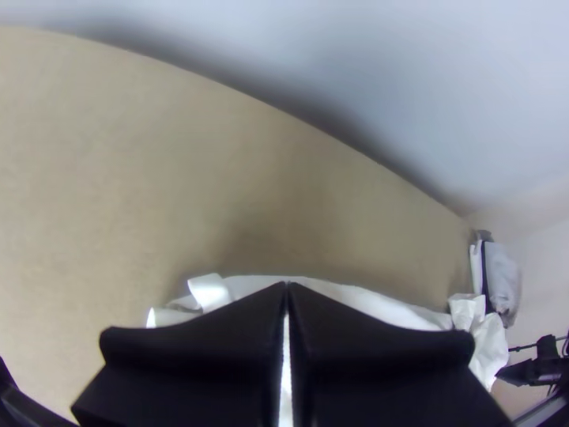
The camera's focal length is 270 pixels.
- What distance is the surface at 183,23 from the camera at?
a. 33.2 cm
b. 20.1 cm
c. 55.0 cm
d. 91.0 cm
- a. 33.2 cm
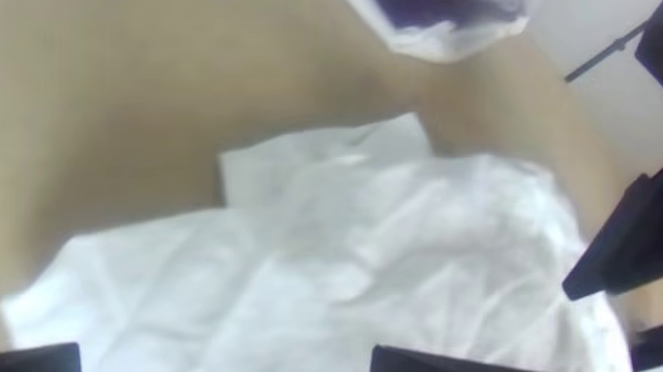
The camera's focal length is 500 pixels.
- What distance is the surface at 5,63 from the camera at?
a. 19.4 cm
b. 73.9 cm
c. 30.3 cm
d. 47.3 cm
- a. 19.4 cm
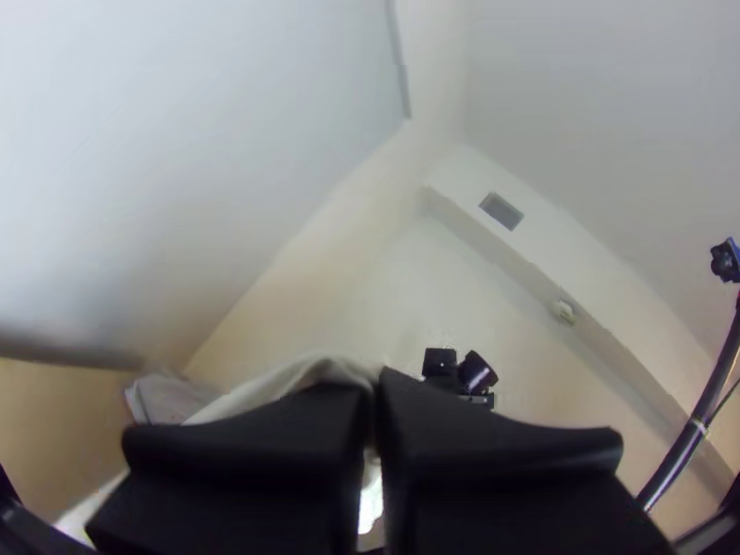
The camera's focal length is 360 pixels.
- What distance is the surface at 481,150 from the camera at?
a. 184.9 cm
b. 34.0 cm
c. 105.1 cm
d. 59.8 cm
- a. 184.9 cm
